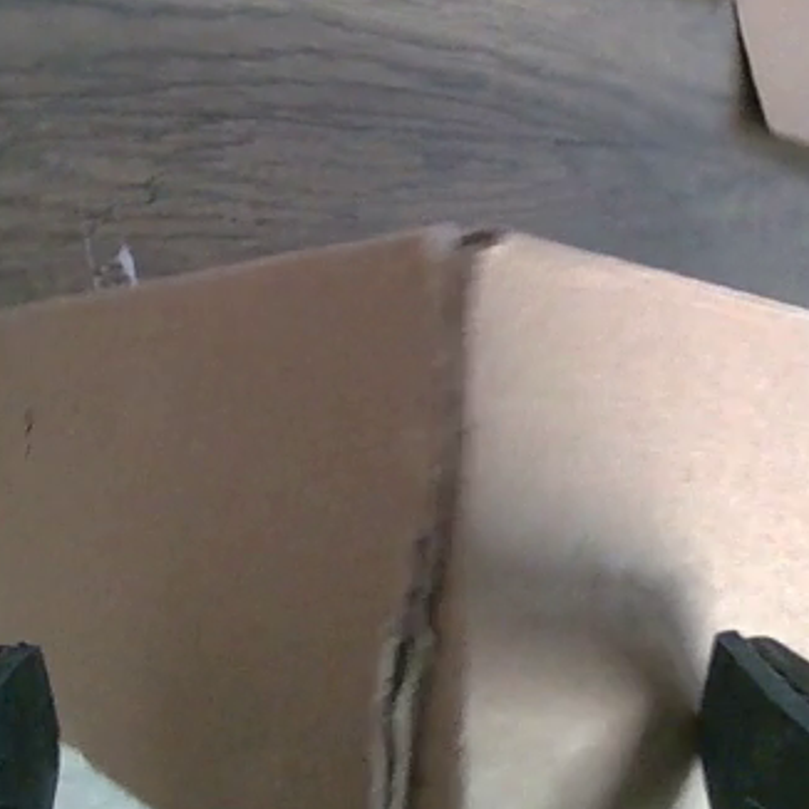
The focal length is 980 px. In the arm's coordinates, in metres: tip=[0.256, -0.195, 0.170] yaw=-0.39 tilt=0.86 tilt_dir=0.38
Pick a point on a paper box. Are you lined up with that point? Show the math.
Paper box: at (375, 534)
Going straight down, the gripper lands at: (378, 697)
Gap right in the picture ≈ -0.009 m
Gap up in the picture ≈ 0.018 m
Picture right, in the arm's axes = (cos(yaw), sin(yaw)) = (cos(-0.39), sin(-0.39)) = (0.925, -0.380)
Picture up, in the arm's axes = (-sin(yaw), cos(yaw)) = (0.380, 0.925)
Move = gap right × picture right + gap up × picture up = -0.009 × (0.925, -0.380) + 0.018 × (0.380, 0.925) = (-0.001, 0.020) m
Target = tip + move = (0.256, -0.195) + (-0.001, 0.020) = (0.255, -0.175) m
Length of the move = √((-0.001)² + 0.020²) = 0.02002 m
Lined up (within 0.02 m)? 0.02002 ≥ 0.02, so no
